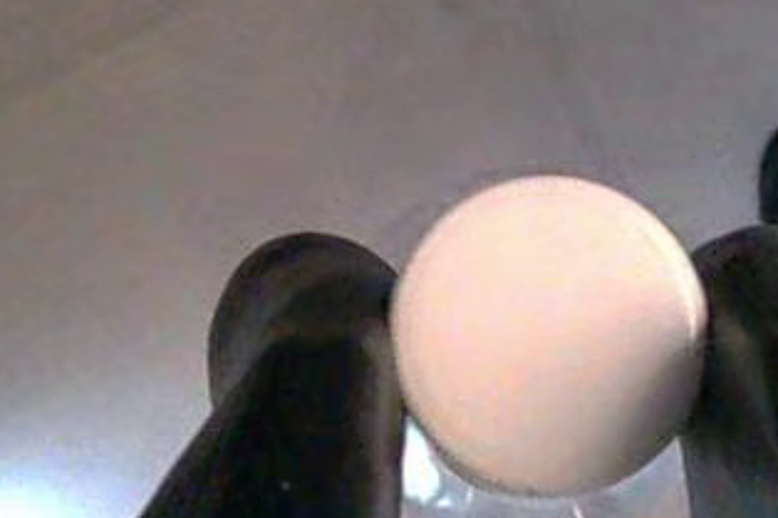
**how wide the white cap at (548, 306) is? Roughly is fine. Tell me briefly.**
The width across the white cap at (548, 306) works out to 1 in.

